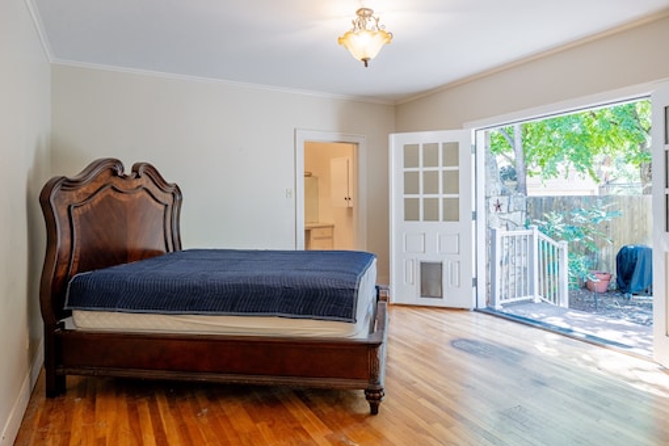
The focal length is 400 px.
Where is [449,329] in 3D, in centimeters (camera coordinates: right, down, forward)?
(107, 99, 373)

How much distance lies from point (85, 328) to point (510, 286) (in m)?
4.53

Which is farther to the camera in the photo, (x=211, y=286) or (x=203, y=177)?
(x=203, y=177)

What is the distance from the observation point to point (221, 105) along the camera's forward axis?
14.1 ft

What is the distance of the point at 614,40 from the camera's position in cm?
310

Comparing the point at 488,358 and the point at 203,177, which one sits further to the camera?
the point at 203,177

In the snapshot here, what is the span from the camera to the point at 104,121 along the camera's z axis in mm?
3768

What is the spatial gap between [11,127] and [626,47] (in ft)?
13.6

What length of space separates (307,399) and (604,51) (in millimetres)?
3448

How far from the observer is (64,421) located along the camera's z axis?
2.18 meters

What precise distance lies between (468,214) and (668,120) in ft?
6.35

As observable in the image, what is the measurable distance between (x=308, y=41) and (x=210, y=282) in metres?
2.12

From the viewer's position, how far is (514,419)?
85.0 inches

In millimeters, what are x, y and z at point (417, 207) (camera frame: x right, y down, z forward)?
(968, -179, 4630)

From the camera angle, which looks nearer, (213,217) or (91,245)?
(91,245)

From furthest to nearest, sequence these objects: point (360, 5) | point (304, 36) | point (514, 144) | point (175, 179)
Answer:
point (514, 144) → point (175, 179) → point (304, 36) → point (360, 5)

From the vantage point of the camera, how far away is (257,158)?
450 centimetres

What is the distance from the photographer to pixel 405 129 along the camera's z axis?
5229 mm

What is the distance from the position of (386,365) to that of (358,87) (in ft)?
10.3

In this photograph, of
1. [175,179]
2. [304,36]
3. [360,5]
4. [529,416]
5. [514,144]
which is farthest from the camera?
[514,144]

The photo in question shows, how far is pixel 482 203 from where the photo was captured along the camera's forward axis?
445 centimetres

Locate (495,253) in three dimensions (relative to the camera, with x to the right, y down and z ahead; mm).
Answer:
(1933, 368, 4804)

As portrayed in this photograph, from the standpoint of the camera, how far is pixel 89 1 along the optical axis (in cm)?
257
